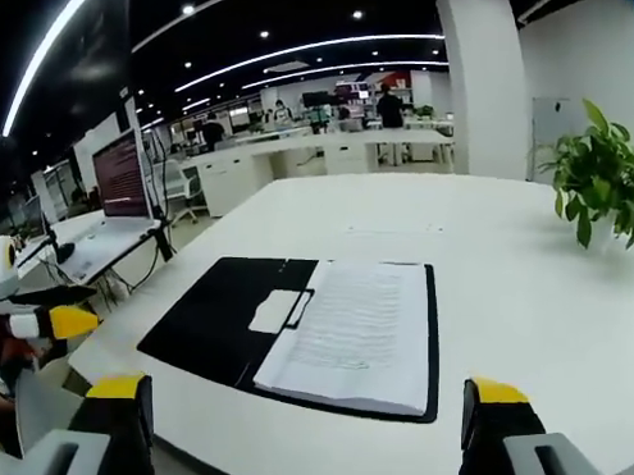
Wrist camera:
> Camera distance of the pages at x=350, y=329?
The estimated depth of the pages at x=350, y=329 from the camera is 1.2ft.
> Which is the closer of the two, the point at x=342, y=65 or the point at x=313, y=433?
Out of the point at x=342, y=65 and the point at x=313, y=433, closest to the camera is the point at x=313, y=433.
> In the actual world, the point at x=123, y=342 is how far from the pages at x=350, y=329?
The distance separating the point at x=123, y=342 and the pages at x=350, y=329 is roughly 1.4ft.
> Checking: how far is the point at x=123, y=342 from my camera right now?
The camera sees the point at x=123, y=342 at a depth of 1.3ft.
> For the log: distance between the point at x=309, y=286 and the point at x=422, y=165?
Straight-line distance, the point at x=309, y=286 to the point at x=422, y=165: 15.0ft.
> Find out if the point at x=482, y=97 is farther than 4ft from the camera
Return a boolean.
True
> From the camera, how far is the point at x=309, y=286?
The range from the camera to the point at x=309, y=286 is 1.6ft.
